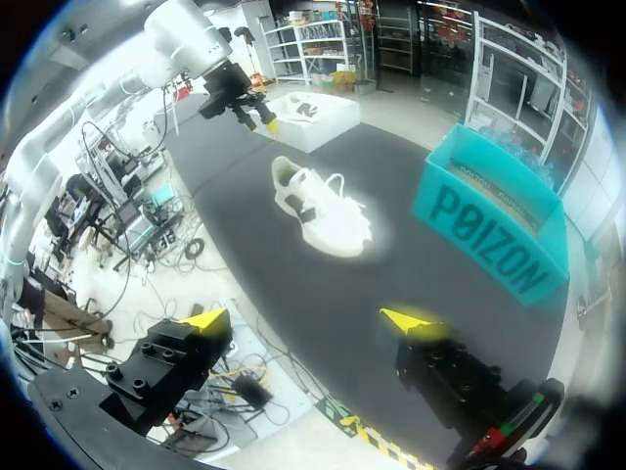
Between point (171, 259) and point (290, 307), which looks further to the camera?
point (171, 259)

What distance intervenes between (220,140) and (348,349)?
0.985m

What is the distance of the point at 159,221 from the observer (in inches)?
65.26

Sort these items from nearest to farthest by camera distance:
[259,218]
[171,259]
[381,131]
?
[259,218] < [381,131] < [171,259]

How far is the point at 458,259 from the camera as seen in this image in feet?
1.187

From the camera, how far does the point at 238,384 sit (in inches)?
32.10

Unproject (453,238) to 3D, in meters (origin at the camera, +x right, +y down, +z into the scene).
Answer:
(0.326, 0.003, 0.375)

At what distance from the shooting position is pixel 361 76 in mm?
2709

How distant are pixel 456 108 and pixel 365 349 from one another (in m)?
3.925

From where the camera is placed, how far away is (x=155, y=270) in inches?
57.71

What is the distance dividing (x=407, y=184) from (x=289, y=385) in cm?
99.8

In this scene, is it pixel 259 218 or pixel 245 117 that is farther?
pixel 259 218

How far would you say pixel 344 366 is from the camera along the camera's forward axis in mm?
303

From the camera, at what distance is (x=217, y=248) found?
49.3 cm

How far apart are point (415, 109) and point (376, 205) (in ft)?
9.797

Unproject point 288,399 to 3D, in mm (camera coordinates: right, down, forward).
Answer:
(-90, 791, 775)

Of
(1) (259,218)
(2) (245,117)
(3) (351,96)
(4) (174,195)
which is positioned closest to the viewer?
(2) (245,117)

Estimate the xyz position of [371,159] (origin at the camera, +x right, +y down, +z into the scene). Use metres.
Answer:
(0.199, -0.240, 0.582)

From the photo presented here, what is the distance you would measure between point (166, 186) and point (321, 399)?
2460 mm

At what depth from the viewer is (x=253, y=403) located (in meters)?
0.754

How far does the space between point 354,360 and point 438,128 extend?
2.820m

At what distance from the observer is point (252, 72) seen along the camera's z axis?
3709 millimetres

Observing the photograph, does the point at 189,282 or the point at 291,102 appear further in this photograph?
the point at 189,282
